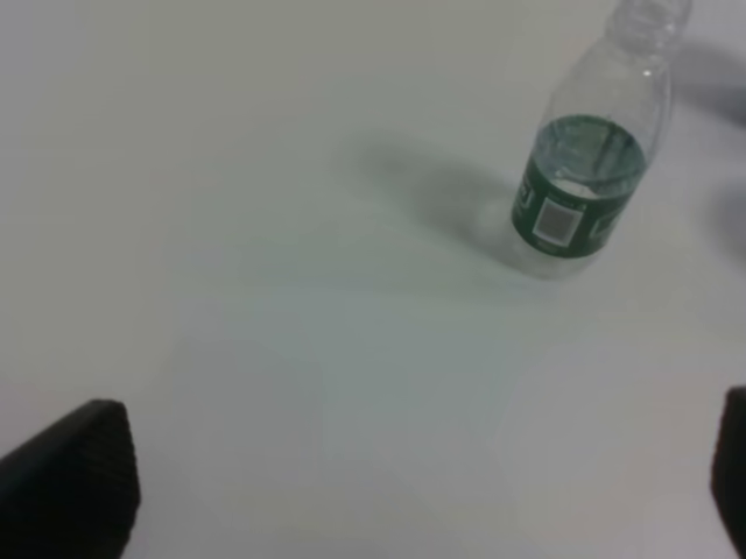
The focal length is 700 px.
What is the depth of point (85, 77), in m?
0.512
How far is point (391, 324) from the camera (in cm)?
41.4
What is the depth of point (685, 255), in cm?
44.9
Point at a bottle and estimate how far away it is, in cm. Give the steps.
Pixel: (607, 117)
Endpoints: (547, 112), (654, 154)
Size in the image = sqrt((654 - 547)^2 + (154 - 112)^2) = 115 px
Actual size ≈ 5.8 cm
Depth = focal length * actual size / size in the image = 700 * 5.8 / 115 = 35.3 cm
